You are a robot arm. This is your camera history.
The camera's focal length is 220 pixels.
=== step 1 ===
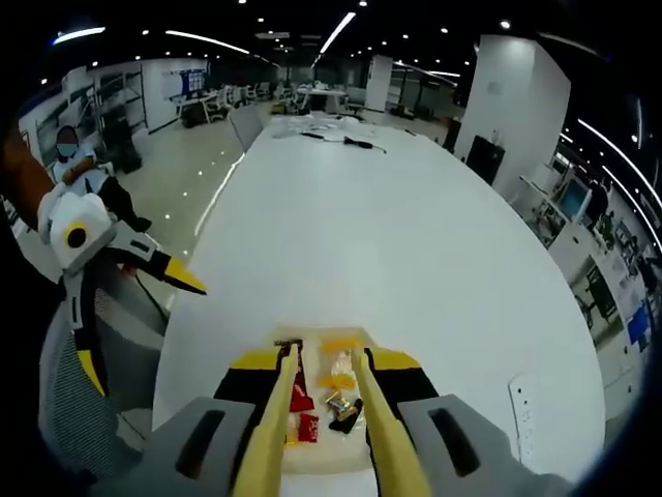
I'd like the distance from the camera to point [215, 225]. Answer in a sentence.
In this image, the depth of point [215, 225] is roughly 450 mm.
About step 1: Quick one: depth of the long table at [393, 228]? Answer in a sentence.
The estimated depth of the long table at [393, 228] from the camera is 503 mm.
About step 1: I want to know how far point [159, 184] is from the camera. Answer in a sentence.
By my estimate, point [159, 184] is 2296 mm from the camera.
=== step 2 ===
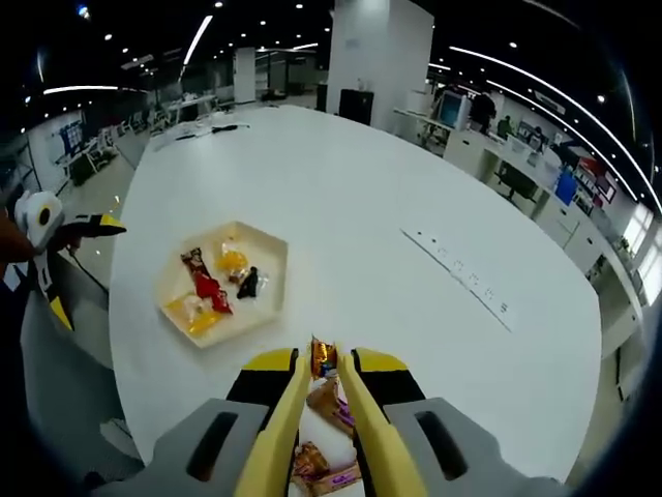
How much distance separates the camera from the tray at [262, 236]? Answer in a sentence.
From the viewpoint of this photo, the tray at [262, 236] is 343 mm away.
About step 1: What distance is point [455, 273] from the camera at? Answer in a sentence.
In camera coordinates, point [455, 273] has a depth of 419 mm.
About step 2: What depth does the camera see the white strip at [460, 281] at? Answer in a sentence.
The camera's distance to the white strip at [460, 281] comes out to 343 mm.
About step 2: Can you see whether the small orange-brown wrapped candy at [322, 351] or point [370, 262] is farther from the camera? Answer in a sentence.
Of the small orange-brown wrapped candy at [322, 351] and point [370, 262], the one farther from the camera is point [370, 262].
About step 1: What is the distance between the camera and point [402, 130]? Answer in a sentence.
The photo places point [402, 130] at a depth of 1406 mm.
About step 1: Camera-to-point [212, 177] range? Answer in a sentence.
The camera sees point [212, 177] at a depth of 2457 mm.
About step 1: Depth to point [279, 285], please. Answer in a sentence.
Point [279, 285] is at a depth of 360 mm.
